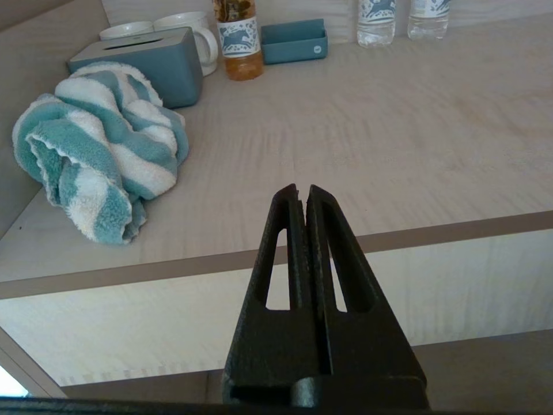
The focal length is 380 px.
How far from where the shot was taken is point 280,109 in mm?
500

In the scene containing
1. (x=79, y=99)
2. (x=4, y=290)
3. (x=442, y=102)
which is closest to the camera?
(x=4, y=290)

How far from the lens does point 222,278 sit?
30.5cm

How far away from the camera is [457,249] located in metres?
0.297

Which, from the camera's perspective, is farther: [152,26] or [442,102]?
[152,26]

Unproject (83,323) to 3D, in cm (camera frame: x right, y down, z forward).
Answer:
(-17.3, 10.4, 33.0)

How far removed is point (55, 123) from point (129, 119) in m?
0.075

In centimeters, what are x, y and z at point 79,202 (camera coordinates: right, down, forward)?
(-17.2, -0.4, 32.3)

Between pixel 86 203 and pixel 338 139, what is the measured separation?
0.857 feet

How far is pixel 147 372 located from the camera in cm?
38.1

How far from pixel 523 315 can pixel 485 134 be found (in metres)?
0.182

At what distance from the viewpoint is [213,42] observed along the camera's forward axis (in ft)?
1.952

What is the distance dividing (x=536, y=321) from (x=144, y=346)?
37.9cm

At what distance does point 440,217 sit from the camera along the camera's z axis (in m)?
0.302

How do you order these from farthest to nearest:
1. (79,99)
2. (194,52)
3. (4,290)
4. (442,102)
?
(194,52) > (442,102) > (79,99) > (4,290)

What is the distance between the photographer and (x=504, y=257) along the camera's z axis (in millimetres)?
306

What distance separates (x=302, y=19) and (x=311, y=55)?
8.7 cm

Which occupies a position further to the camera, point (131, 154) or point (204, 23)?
point (204, 23)

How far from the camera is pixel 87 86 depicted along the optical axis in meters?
0.372

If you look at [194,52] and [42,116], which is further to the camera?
[194,52]

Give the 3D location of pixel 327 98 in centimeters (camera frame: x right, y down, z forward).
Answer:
(6.8, -14.6, 50.9)

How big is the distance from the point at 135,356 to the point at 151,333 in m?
0.044

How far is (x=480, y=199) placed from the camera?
1.027ft
